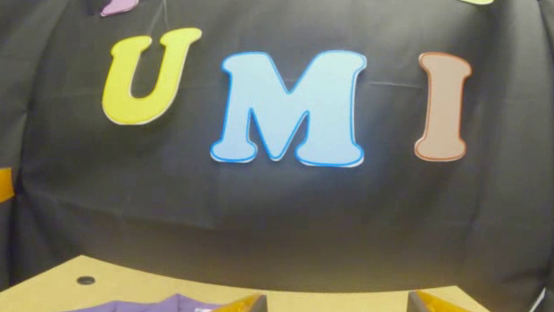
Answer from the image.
[request] Please report the distance between the lens and pixel (314, 235).
[reply] 25.2 inches
[request] Please report the distance between the lens and pixel (263, 253).
[reply] 25.8 inches
[request] Please report the distance between the lens and pixel (194, 10).
[reply] 30.0 inches
[request] Please report the distance between the lens and pixel (372, 64).
[reply] 24.9 inches
[request] Please report the distance between the lens and pixel (546, 282).
[reply] 17.4 inches
[request] Please report the distance between the lens and pixel (192, 157).
[reply] 27.1 inches
